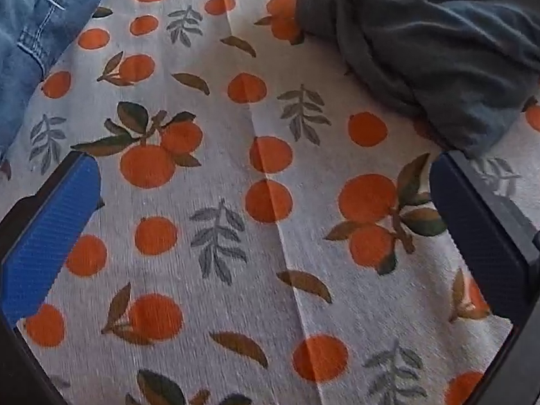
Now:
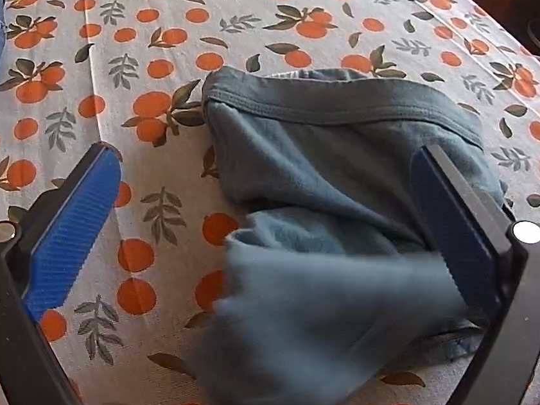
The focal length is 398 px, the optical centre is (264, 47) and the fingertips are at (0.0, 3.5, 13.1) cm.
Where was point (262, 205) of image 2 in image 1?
[414, 105]
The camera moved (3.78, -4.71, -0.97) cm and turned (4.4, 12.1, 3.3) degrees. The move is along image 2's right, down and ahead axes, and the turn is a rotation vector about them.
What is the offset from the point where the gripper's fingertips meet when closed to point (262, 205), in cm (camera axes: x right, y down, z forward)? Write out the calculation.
Match in image 1: (414, 105)
Lens distortion: too large to triangulate
Estimated depth ~ 21.1 cm
Right of the camera ~ -0.1 cm
Down from the camera ~ 8.9 cm
Offset = (right, down, depth) - fingertips = (-0.1, 8.9, 21.1) - (0.0, 3.5, 13.1) = (-0.1, 5.4, 8.0) cm
Between the fingers? no
